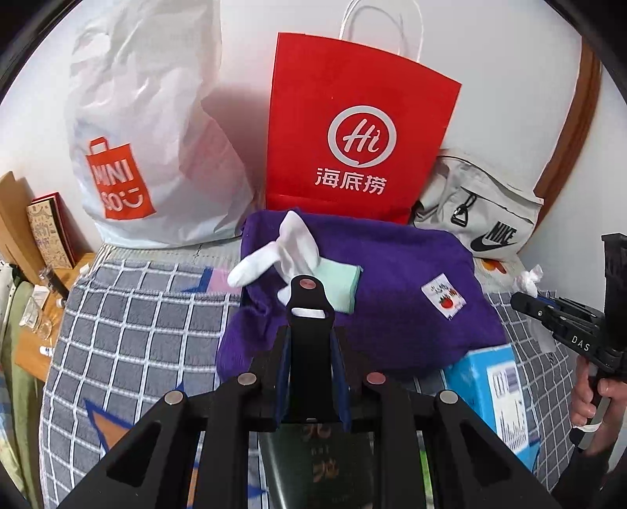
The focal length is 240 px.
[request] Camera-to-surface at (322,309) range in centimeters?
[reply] 13.4 cm
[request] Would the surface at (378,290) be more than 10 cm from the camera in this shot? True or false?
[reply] true
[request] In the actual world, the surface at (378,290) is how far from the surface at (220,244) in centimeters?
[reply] 22.2 cm
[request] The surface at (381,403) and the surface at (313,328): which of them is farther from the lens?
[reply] the surface at (313,328)
